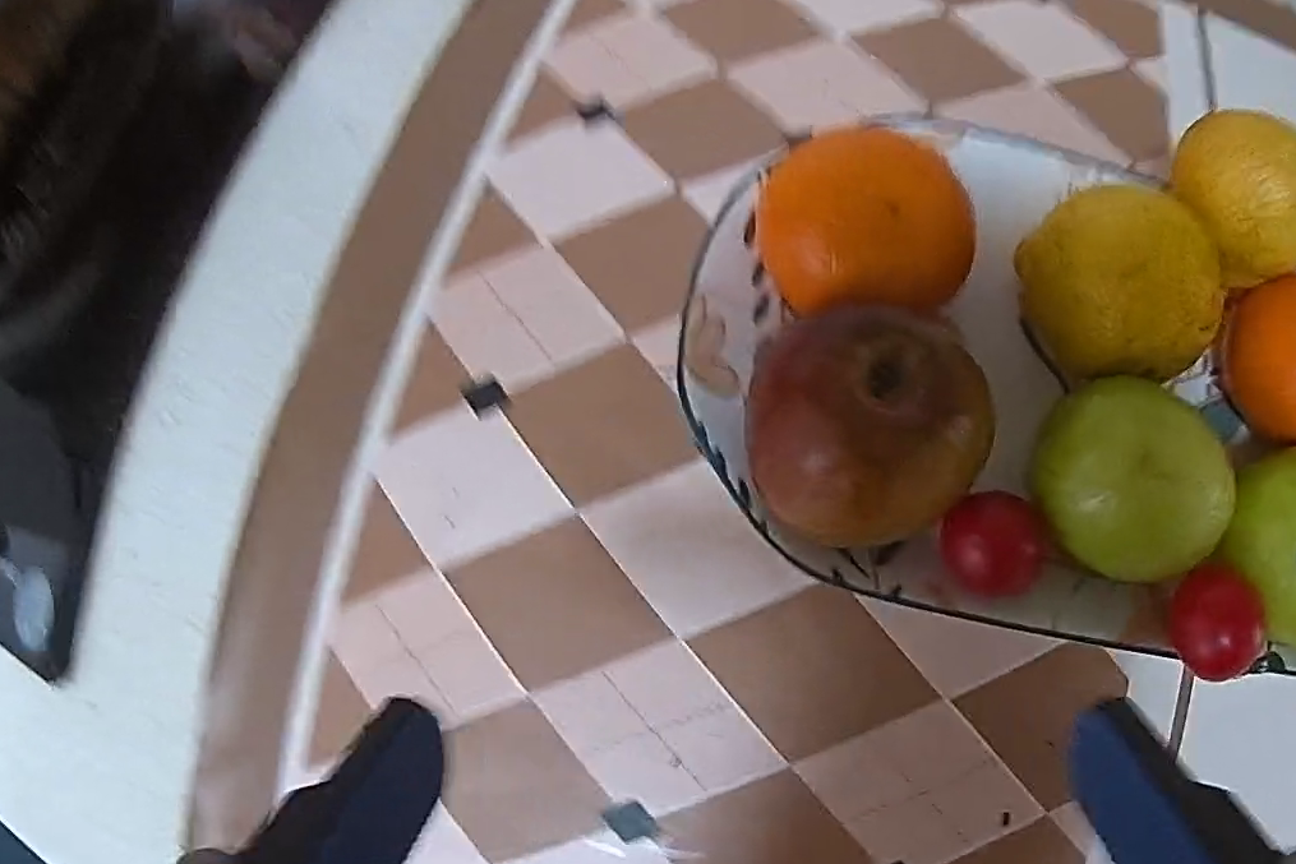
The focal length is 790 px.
If a label said the small red tomato located at [992, 534] is shorter than the brownish-red apple, would the label be inaccurate?
=> no
To look directly at the brownish-red apple, should a person sharing the camera's viewpoint turn left or right?
=> right
With a single light equally far from each, which of the brownish-red apple or the small red tomato located at [992, 534] would shade a tinier patch of the surface behind it?
=> the small red tomato
